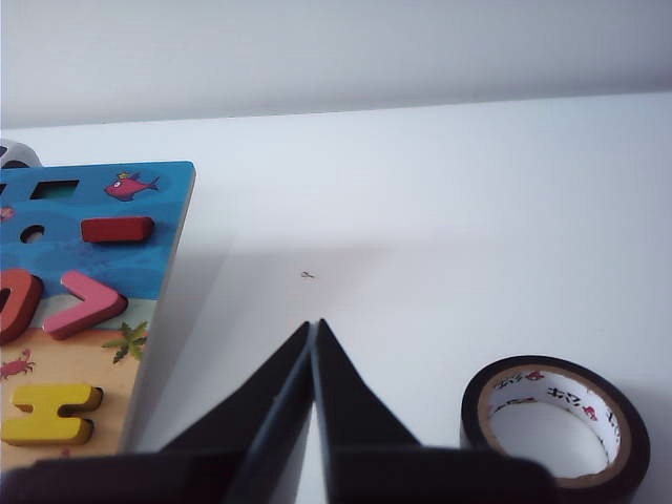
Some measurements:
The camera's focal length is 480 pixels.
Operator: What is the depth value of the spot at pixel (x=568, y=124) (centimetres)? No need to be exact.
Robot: about 43cm
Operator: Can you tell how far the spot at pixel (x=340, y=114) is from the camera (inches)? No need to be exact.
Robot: about 20in
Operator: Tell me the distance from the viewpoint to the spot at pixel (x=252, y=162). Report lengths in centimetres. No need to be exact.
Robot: about 43cm
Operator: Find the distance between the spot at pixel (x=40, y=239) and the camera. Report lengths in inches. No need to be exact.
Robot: about 10in
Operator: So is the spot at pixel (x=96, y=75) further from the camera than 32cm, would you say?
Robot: yes
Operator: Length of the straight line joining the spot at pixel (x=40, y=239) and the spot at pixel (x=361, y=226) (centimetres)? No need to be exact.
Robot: about 19cm
